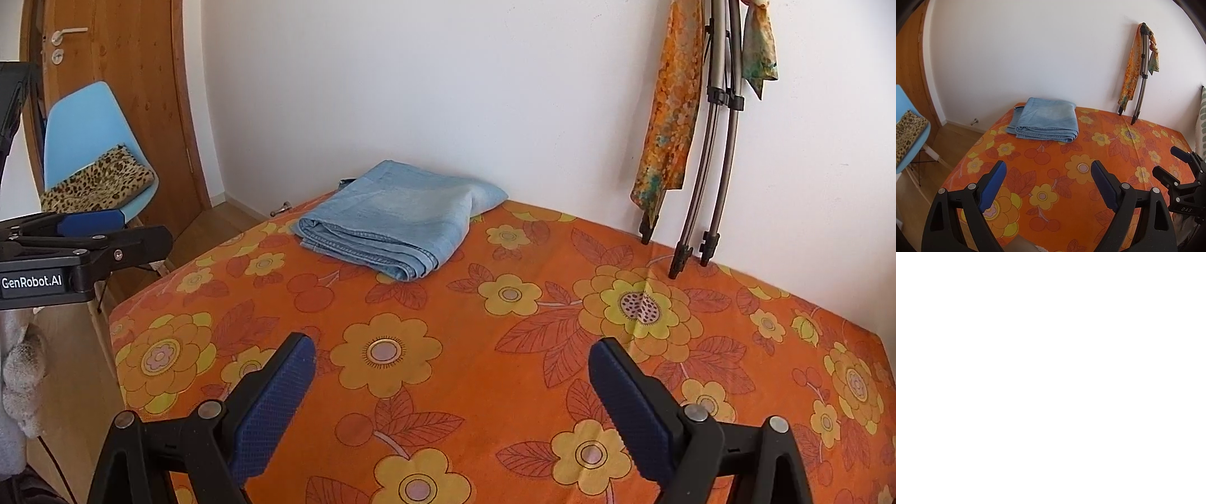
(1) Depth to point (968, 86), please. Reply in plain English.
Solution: About 74 cm from the camera.
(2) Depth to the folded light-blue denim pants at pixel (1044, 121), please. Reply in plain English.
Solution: About 46 cm from the camera.
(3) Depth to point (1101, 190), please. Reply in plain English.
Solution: About 8 cm from the camera.
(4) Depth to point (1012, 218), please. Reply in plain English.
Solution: About 20 cm from the camera.
